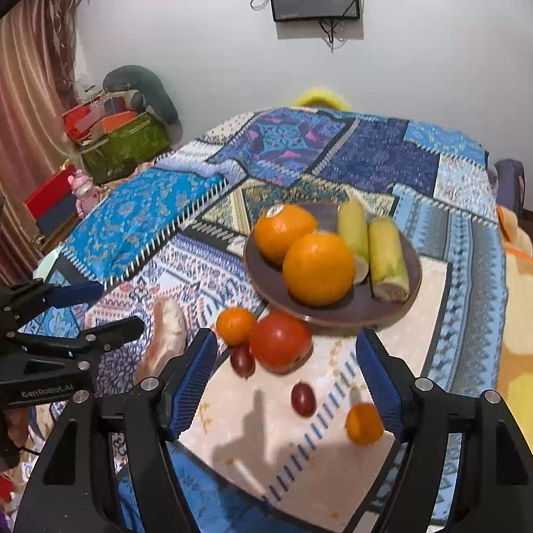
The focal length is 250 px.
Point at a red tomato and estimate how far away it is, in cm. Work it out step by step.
Pixel: (280, 342)
Edge pixels: (257, 361), (304, 323)
Span in the image = sqrt((304 - 257)**2 + (361 - 323)**2) = 60 px
Actual span ~ 4.8 cm
Distance = focal length * actual span / span in the image = 250 * 4.8 / 60 = 20.0 cm
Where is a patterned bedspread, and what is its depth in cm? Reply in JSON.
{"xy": [136, 221], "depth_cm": 32.7}
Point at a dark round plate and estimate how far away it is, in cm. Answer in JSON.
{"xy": [374, 311], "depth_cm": 21.7}
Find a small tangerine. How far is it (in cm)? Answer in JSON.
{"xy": [364, 424], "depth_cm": 14.9}
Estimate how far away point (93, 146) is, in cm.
103.8
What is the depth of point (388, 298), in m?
0.222
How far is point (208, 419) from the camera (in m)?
0.176
